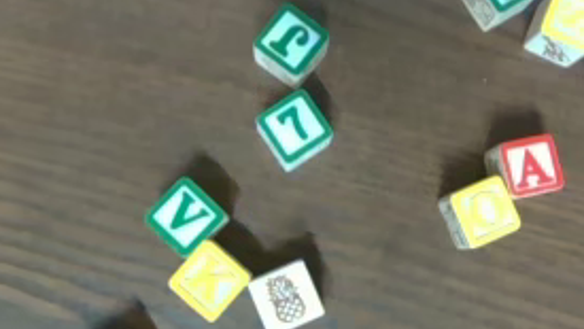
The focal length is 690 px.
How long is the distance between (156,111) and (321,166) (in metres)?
0.097

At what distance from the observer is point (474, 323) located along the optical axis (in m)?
0.373

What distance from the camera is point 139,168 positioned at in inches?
15.08

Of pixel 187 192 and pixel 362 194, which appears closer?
pixel 187 192

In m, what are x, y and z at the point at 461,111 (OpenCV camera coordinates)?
(0.097, -0.030, 0.390)

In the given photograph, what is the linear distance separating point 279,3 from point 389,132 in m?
0.097

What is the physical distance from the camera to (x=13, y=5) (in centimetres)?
39.5

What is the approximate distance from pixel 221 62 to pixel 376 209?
11.9 cm

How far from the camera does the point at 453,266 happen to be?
1.238 feet

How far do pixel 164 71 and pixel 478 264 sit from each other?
8.09 inches

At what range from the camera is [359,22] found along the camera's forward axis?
1.300ft

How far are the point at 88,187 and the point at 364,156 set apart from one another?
152 millimetres

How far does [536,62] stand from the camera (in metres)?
0.394

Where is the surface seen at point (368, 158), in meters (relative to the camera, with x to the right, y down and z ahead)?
(0.043, -0.004, 0.385)

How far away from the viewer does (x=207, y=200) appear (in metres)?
0.350

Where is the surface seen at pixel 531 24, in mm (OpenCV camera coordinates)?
(139, -81, 393)

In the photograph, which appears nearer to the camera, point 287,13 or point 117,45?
point 287,13

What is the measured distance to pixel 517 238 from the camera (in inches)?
14.96

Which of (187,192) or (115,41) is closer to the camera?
(187,192)

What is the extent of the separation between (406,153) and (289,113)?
0.074m

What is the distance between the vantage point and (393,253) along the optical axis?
37.8 cm
